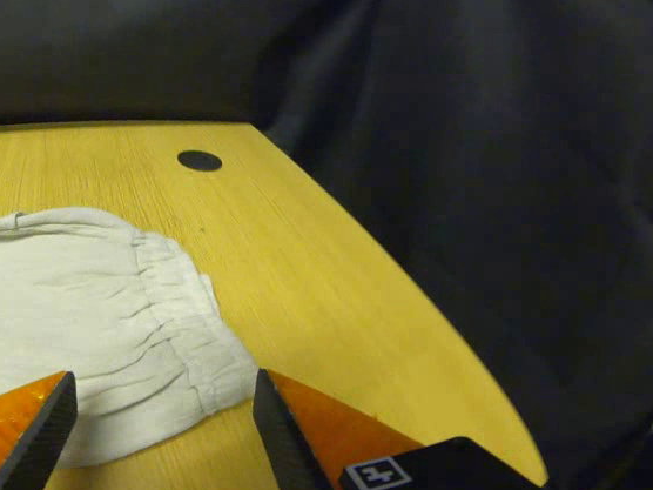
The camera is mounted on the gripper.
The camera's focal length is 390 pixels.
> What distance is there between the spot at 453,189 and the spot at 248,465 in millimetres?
520
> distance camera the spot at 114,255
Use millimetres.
247
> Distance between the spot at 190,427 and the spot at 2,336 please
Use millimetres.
129
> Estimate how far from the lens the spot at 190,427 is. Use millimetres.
180
